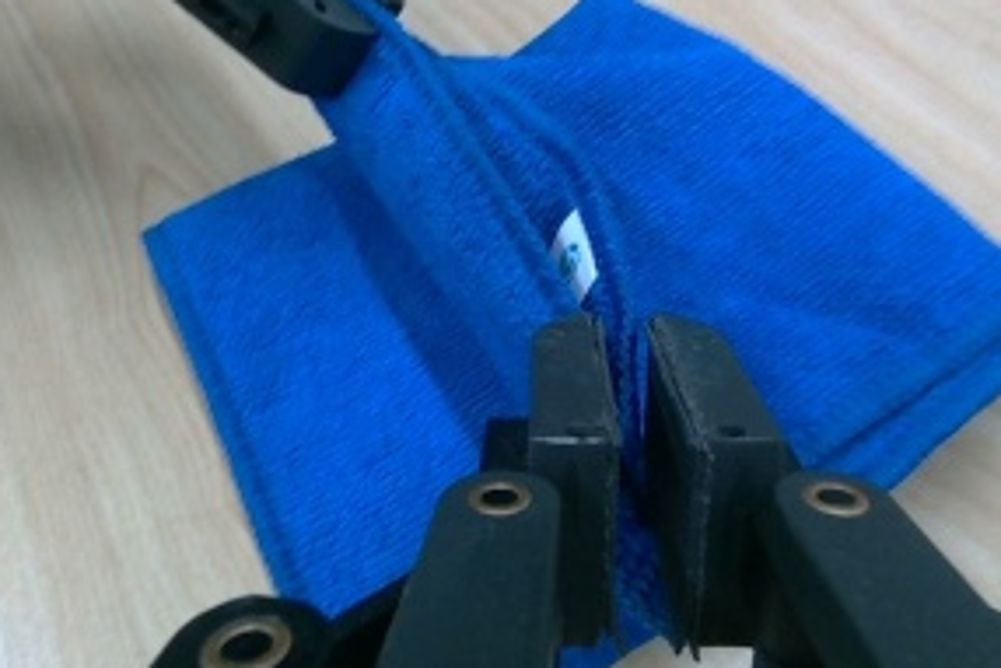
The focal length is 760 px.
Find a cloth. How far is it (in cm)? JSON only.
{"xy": [362, 278], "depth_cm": 18.1}
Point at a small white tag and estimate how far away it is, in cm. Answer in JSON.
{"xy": [575, 257], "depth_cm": 12.3}
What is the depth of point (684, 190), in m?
0.169
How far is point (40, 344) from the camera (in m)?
0.184
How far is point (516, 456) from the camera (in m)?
0.084
